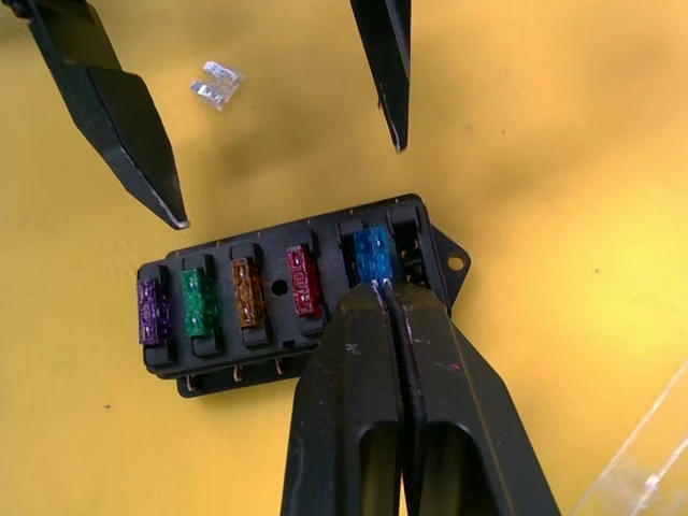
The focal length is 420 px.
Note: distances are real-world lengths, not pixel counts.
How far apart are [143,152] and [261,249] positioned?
0.046 metres

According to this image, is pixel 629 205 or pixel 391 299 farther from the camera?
pixel 629 205

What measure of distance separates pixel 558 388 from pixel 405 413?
0.087 metres

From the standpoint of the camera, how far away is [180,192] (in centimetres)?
13.8

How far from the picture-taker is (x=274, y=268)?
0.125 metres

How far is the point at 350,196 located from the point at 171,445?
0.106 metres

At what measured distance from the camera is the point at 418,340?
0.070 m

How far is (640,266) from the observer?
5.17 inches

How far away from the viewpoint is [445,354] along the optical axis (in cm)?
6.8

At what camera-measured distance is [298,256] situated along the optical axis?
4.72 inches

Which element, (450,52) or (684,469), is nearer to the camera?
(684,469)

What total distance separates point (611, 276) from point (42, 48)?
7.07 inches

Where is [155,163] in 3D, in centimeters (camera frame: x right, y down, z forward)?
(-5.8, -2.8, 13.0)

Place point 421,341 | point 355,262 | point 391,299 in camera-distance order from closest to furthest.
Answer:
point 421,341
point 391,299
point 355,262

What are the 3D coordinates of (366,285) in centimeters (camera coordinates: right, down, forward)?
(0.6, 0.8, 10.6)

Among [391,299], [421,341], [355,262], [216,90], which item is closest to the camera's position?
[421,341]

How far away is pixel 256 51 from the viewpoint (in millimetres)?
173

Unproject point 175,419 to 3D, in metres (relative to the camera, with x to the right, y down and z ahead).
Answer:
(-0.058, 0.057, 0.145)

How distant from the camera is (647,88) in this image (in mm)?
143

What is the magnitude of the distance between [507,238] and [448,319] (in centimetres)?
7.4

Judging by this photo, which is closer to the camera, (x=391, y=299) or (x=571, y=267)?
(x=391, y=299)

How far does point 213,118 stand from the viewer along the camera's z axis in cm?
16.9

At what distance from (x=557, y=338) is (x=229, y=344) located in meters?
0.100
